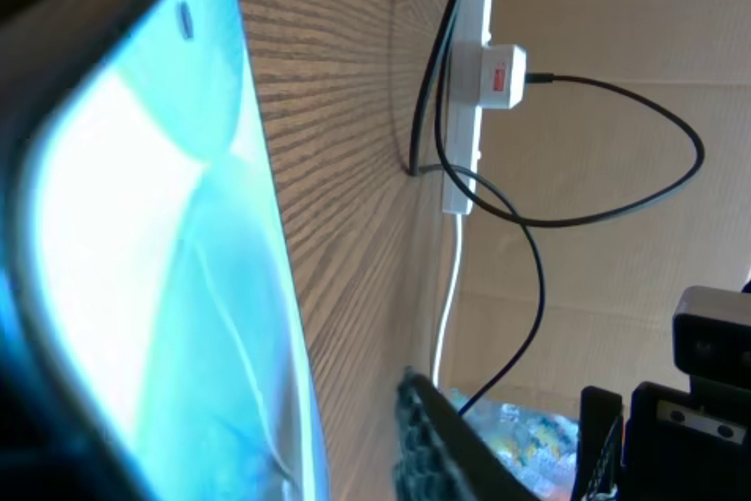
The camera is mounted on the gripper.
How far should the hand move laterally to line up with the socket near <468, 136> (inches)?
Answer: 5.4 in right
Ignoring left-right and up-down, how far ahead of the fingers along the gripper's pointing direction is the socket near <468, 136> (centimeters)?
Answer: Approx. 35.7 cm
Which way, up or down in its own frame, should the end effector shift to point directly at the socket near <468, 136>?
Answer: Down
